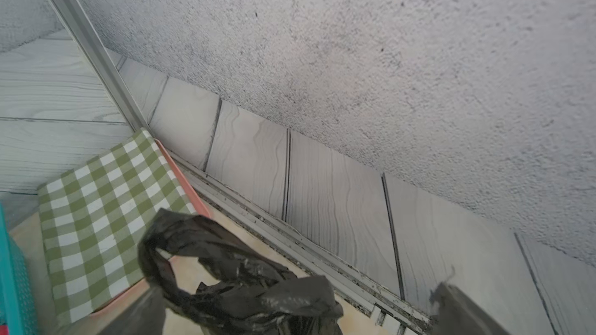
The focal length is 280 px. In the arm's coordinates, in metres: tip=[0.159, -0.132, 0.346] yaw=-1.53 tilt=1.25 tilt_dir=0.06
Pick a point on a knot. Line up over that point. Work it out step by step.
Knot: at (251, 298)
Going straight down, the gripper lands at: (309, 321)
Offset right in the image ≈ -0.025 m
Offset up in the image ≈ 0.007 m
Image right, in the arm's axes = (cos(yaw), sin(yaw)) = (cos(-1.53), sin(-1.53)) = (0.041, -0.999)
Image up, in the arm's axes = (-sin(yaw), cos(yaw)) = (0.999, 0.041)
Move = offset right * image right + offset up * image up = -0.025 * (0.041, -0.999) + 0.007 * (0.999, 0.041) = (0.006, 0.025) m
New position = tip + move = (0.159, -0.132) + (0.006, 0.025) = (0.165, -0.107) m
Length of the move = sqrt(0.006^2 + 0.025^2) = 0.026 m
Already lined up (within 0.02 m)? 0.026 >= 0.02, so no
